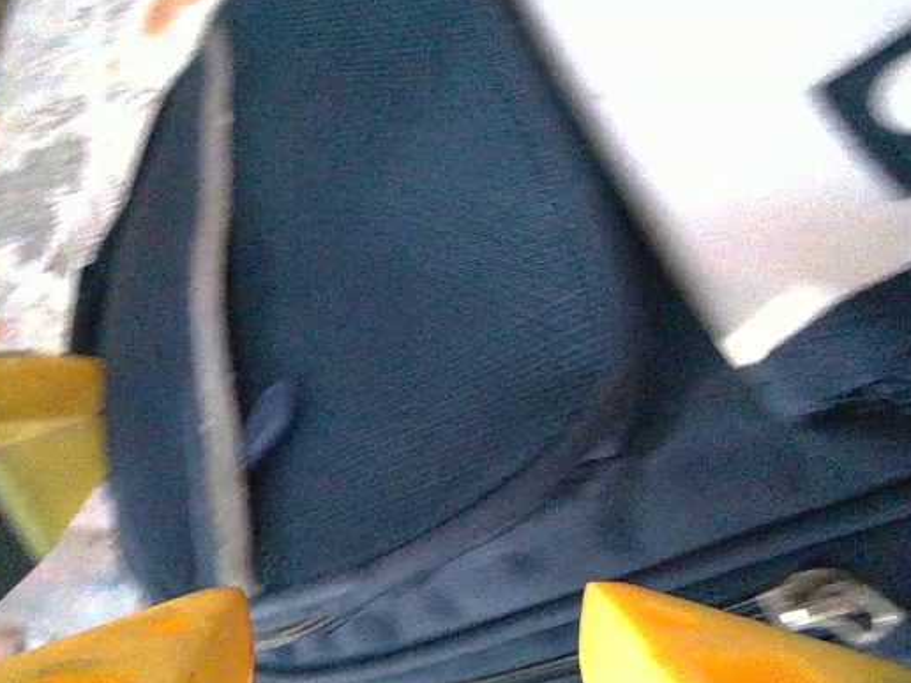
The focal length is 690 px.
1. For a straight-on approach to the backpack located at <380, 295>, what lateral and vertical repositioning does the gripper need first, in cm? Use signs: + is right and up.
-0.7, +1.8
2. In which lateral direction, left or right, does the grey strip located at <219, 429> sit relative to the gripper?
left
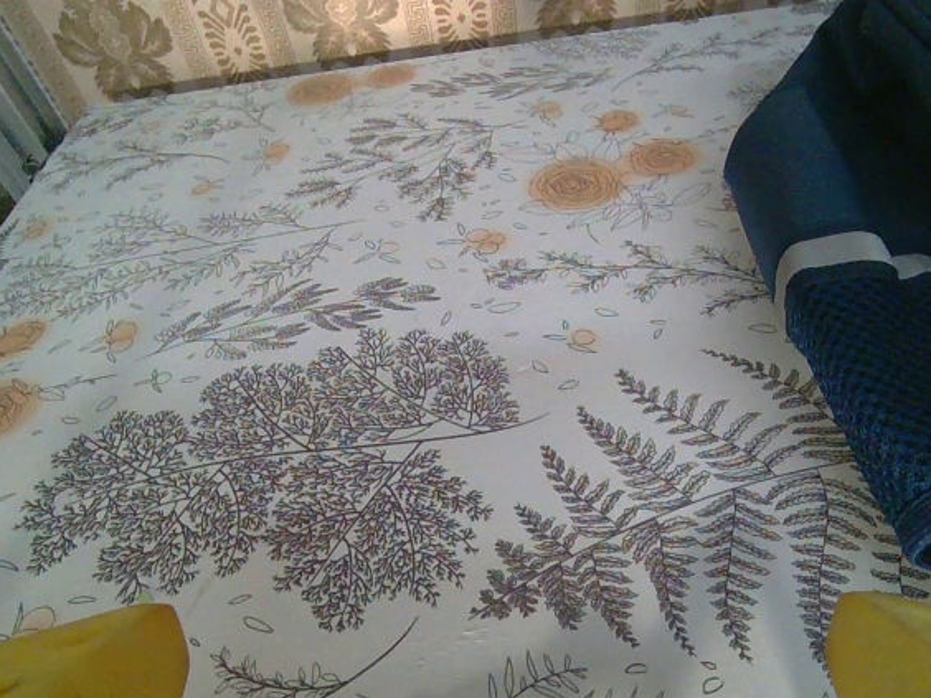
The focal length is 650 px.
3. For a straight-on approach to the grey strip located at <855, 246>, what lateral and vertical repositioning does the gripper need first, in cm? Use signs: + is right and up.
+9.4, +3.4
